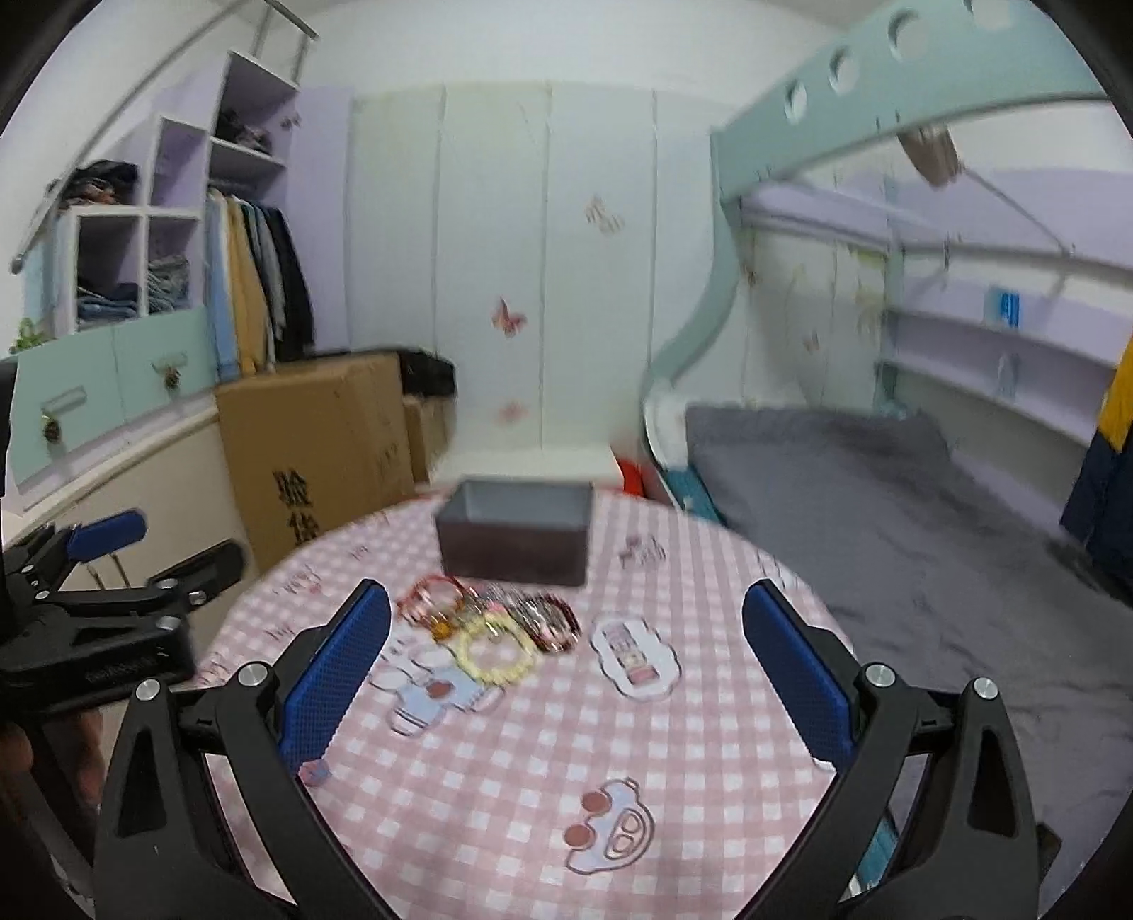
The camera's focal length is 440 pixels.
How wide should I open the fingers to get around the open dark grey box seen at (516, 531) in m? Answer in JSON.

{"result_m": 0.14}

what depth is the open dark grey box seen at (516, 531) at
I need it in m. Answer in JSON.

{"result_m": 0.38}

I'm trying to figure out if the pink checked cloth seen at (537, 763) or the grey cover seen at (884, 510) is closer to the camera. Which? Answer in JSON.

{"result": "pink checked cloth"}

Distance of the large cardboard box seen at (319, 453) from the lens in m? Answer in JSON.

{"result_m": 0.91}

